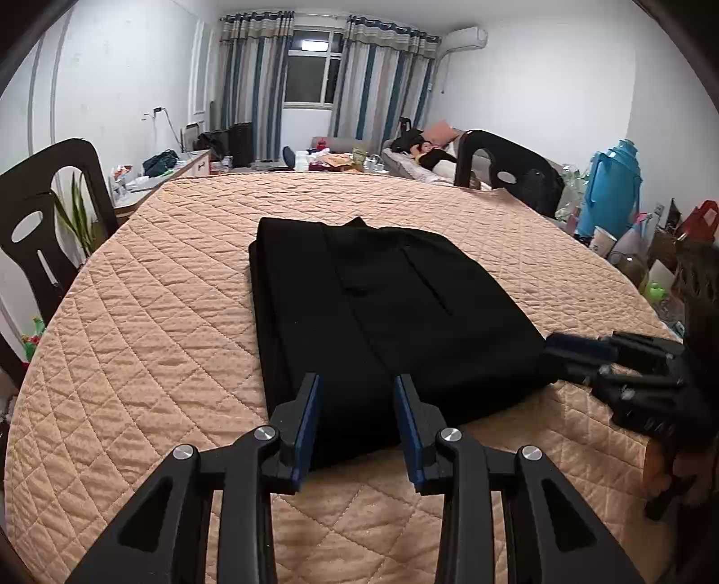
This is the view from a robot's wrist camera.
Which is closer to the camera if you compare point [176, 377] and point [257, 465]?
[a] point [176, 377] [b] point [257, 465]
b
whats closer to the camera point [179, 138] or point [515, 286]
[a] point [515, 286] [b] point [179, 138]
a
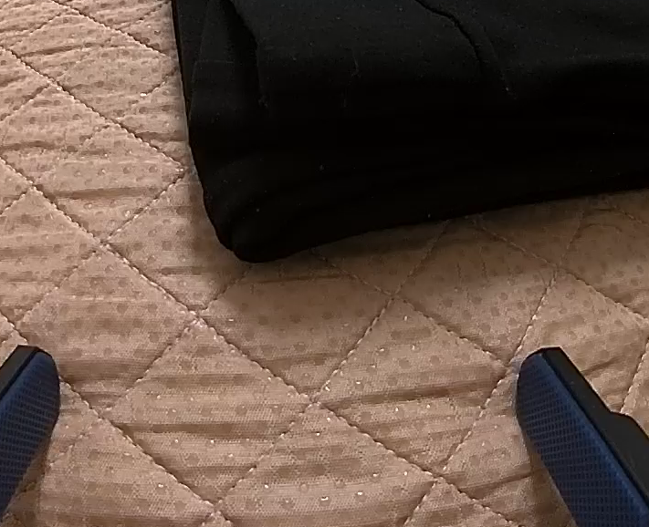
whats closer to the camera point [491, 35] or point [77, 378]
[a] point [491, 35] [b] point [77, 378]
b
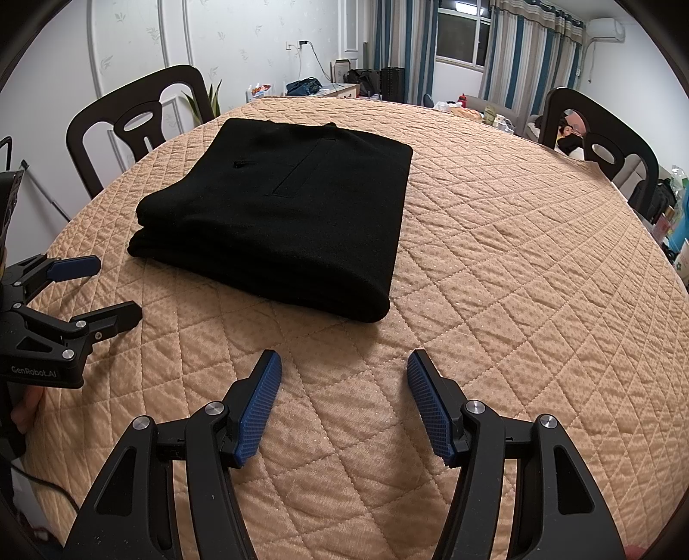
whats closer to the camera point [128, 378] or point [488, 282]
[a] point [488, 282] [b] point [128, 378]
b
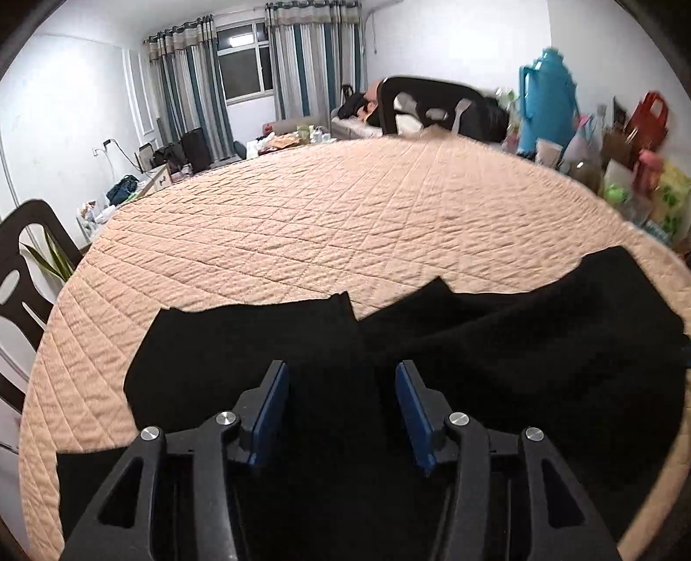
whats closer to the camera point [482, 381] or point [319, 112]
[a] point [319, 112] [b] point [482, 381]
b
